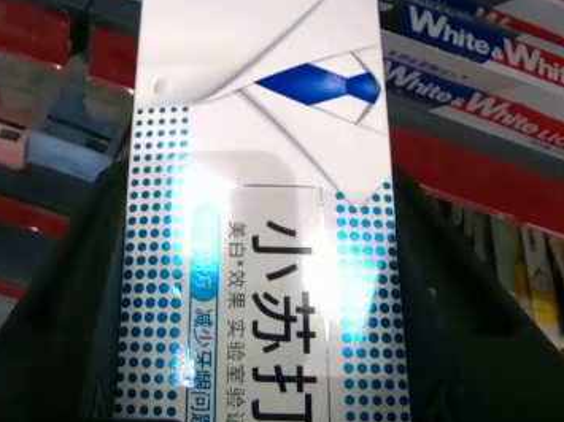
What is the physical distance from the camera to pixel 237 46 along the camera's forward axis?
0.11 m

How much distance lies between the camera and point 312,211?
0.11 m

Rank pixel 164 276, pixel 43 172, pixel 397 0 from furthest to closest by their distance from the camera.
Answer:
1. pixel 43 172
2. pixel 397 0
3. pixel 164 276

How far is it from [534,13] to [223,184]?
360 millimetres

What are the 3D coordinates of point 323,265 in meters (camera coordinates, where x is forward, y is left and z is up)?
(0.104, -0.007, -0.011)

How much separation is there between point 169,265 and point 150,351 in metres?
0.02

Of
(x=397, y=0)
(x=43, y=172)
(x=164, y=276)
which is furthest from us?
(x=43, y=172)

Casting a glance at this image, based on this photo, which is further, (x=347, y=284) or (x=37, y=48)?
(x=37, y=48)

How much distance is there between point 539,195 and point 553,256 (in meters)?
0.53

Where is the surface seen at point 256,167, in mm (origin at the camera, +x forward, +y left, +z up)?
(109, 6, 9)

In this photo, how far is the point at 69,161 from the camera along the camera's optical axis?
69.0 centimetres

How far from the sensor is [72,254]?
0.301 feet

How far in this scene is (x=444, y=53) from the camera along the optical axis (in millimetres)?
330

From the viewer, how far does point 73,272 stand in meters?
0.09

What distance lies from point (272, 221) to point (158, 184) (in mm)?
25

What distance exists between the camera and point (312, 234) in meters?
0.11

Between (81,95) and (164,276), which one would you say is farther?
(81,95)

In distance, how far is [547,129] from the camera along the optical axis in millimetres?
372

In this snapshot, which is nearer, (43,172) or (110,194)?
(110,194)

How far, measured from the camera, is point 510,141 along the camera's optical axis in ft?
1.27

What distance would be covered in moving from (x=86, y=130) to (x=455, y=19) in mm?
525

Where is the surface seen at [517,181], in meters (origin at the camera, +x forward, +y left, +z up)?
(0.389, -0.159, 0.021)

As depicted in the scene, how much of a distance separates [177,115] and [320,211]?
0.122 feet
